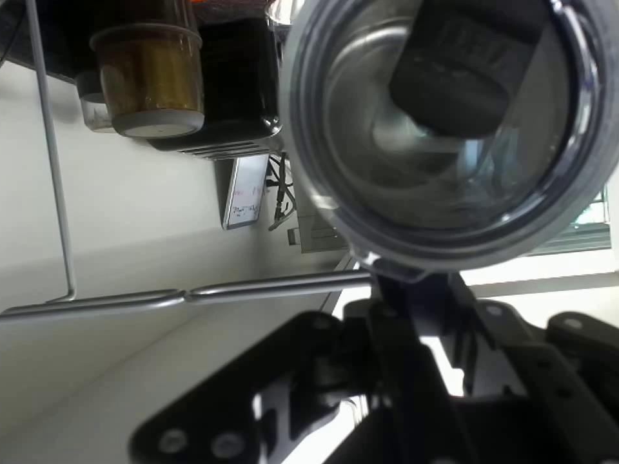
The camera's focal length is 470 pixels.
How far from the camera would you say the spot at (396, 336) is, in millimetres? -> 109
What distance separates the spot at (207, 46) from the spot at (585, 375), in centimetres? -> 79.2
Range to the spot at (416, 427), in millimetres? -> 76
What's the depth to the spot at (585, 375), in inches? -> 4.3
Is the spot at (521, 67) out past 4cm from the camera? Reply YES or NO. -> YES
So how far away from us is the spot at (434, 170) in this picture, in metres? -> 0.119
